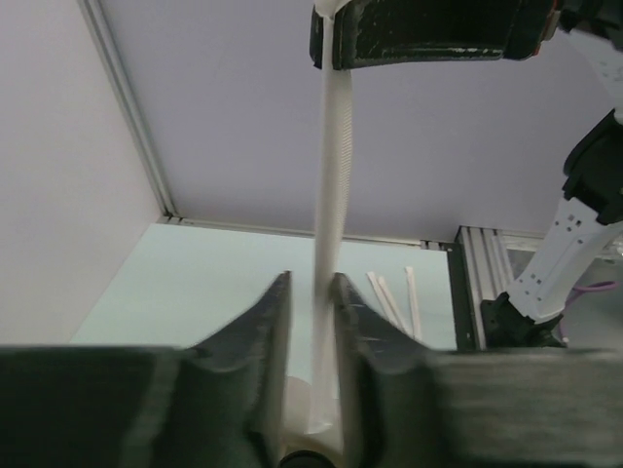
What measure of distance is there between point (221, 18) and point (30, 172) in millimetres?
403

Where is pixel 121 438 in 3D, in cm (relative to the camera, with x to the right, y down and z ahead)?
(-1.6, 1.6, 3.0)

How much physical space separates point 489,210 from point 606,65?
58.3cm

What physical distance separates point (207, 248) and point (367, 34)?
2.694 ft

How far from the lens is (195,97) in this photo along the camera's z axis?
0.765m

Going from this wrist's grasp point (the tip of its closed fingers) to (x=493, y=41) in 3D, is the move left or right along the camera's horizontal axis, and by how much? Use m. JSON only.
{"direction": "right", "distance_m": 0.065}

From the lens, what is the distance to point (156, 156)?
0.876 m

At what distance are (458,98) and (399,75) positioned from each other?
0.381ft

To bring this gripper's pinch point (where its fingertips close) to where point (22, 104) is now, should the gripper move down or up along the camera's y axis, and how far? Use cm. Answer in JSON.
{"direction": "up", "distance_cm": 21.7}

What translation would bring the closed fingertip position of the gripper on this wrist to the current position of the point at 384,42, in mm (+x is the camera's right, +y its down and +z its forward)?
(21, -70, -47)

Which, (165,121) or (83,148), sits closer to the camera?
(83,148)

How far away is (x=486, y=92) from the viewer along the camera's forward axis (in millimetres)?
672

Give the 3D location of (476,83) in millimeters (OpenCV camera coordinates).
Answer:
(285, -270, 664)

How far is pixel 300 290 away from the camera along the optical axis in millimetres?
777

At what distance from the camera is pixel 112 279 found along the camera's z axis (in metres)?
0.806

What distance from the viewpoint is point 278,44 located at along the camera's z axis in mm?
673

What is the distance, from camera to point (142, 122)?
2.671 feet

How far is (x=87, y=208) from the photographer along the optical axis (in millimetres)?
715

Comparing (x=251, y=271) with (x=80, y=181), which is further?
(x=251, y=271)

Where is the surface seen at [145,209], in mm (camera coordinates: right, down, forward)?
(-406, -67, 909)

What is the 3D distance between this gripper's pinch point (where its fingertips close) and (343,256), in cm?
69.4

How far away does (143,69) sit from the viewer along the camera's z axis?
739mm

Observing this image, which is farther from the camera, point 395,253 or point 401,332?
point 395,253

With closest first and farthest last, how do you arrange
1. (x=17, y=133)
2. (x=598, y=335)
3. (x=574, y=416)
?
(x=574, y=416) → (x=17, y=133) → (x=598, y=335)

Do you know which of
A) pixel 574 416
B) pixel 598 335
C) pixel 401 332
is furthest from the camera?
pixel 598 335

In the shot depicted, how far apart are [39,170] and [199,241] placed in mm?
351

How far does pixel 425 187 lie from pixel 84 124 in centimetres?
68.6
